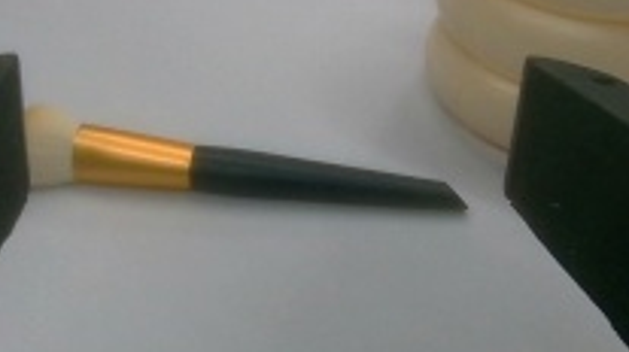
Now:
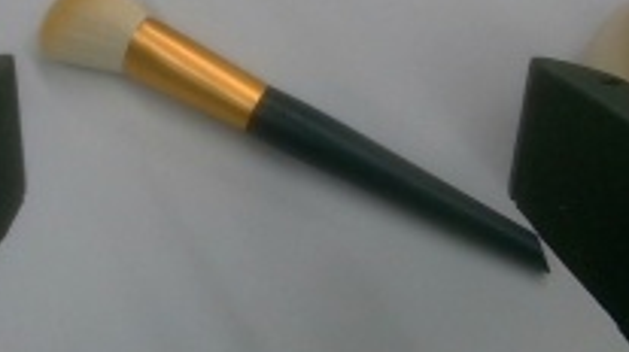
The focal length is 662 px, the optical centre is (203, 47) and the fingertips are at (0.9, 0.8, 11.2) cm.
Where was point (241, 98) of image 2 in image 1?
[177, 159]
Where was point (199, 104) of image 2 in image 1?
[143, 181]
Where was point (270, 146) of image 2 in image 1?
[212, 195]
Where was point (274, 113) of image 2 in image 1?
[208, 162]
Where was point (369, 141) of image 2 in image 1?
[290, 158]
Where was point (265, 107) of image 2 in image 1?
[199, 160]
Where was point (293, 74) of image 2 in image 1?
[214, 143]
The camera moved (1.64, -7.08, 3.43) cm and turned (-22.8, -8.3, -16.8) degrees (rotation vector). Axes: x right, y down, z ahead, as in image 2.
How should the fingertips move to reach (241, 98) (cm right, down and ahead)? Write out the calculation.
Same point in image 1: (177, 159)
Lens distortion: small
Corrected for the turn = (177, 159) rotated by (22.8, 8.3, 16.8) degrees = (281, -103)
Parallax in y = -103 - 98 = -201 px
Pixels from centre = -103 - 47 = -150 px
Depth = (focal length * move down - pixels from centre * move ahead) / parallax = (662 * (-7.08) - (-150) * 3.43) / (-201) = (-4686.96 - (-514.5)) / (-201) = -4172.46 / (-201) = 20.8 cm
Right of the camera = (x - centre x) * depth / focal length = (241 - 203) * 20.8 / 662 = 1.2 cm
Down from the camera = (y - centre y) * depth / focal length = (98 - 47) * 20.8 / 662 = 1.6 cm
From the fingertips = (right, down, depth) - fingertips = (1.2, 1.6, 20.8) - (0.9, 0.8, 11.2) = (0.3, 0.8, 9.6) cm
Between the fingers? no
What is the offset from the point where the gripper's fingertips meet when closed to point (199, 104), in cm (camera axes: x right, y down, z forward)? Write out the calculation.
Same point in image 1: (143, 181)
Lens distortion: small
Corrected for the turn = (143, 181) rotated by (22.8, 8.3, 16.8) degrees = (242, -92)
Parallax in y = -92 - 104 = -196 px
Pixels from centre = -92 - 47 = -139 px
Depth = (focal length * move down - pixels from centre * move ahead) / parallax = (662 * (-7.08) - (-139) * 3.43) / (-196) = (-4686.96 - (-476.77)) / (-196) = -4210.19 / (-196) = 21.5 cm
Right of the camera = (x - centre x) * depth / focal length = (199 - 203) * 21.5 / 662 = -0.1 cm
Down from the camera = (y - centre y) * depth / focal length = (104 - 47) * 21.5 / 662 = 1.9 cm
From the fingertips = (right, down, depth) - fingertips = (-0.1, 1.9, 21.5) - (0.9, 0.8, 11.2) = (-1.0, 1.1, 10.3) cm
Between the fingers? no
